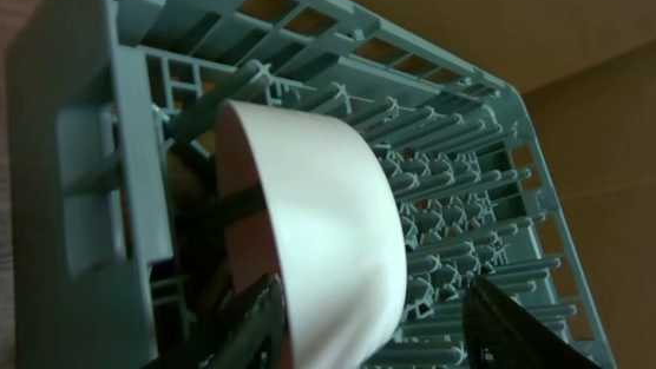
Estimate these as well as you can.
How far should I advance the hand so its fingertips are level with the grey dish rack at (175, 27)?
Answer:
Roughly 12.8 centimetres.
Would the jaws have to travel up or down in the wrist-cam image to be aimed directly at the grey dish rack at (175, 27)?
Answer:
Up.
How far must I translate sideways so my jaws align with the grey dish rack at (175, 27)?
Answer:
10.0 centimetres to the left.
